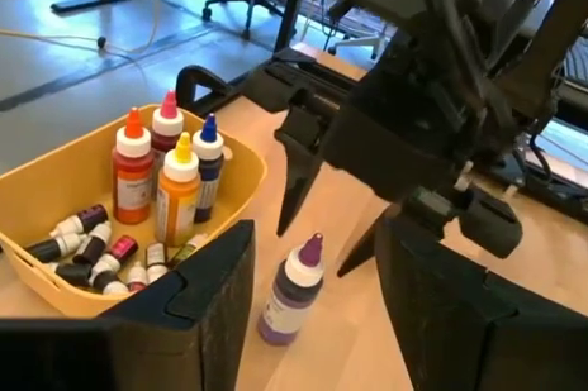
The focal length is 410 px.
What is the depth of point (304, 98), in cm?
25.5
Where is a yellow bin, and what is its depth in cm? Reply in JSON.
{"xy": [60, 182], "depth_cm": 34.8}
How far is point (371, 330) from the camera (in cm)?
37.0
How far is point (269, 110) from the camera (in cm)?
25.3
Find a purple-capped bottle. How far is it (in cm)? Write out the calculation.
Pixel: (299, 276)
Edges: (275, 279), (314, 298)
Apparent size = √((314 − 275)² + (298 − 279)²) = 43 px
Actual size ≈ 3.2 cm
Depth = focal length × actual size ÷ apparent size = 410 × 3.2 ÷ 43 = 30.5 cm
